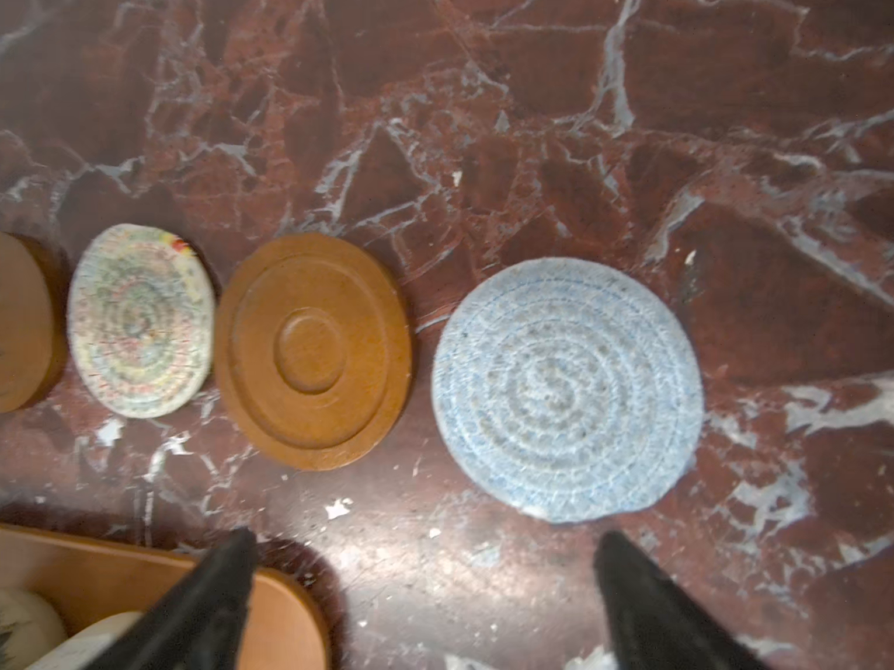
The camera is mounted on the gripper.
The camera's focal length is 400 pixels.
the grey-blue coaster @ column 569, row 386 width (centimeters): 10.7
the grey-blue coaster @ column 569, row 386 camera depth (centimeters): 16.6
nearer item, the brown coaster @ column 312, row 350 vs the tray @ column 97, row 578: brown coaster
